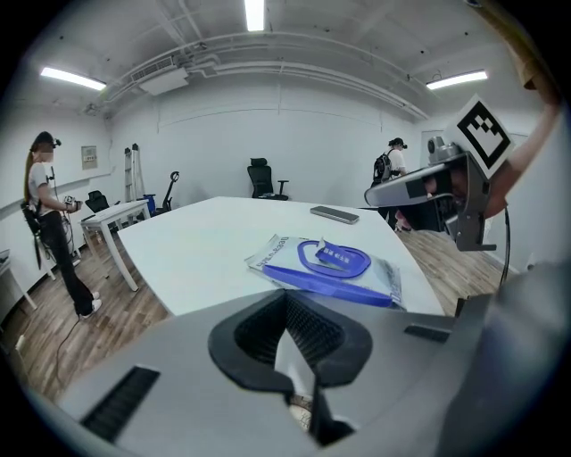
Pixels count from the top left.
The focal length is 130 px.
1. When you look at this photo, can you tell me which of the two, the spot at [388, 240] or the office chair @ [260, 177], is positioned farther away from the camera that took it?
office chair @ [260, 177]
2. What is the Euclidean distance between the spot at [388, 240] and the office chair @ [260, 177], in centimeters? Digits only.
245.5
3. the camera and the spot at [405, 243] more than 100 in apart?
no
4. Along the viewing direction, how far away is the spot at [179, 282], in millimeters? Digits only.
162
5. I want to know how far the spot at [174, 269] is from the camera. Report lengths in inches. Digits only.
7.4
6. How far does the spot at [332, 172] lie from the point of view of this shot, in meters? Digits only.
2.726
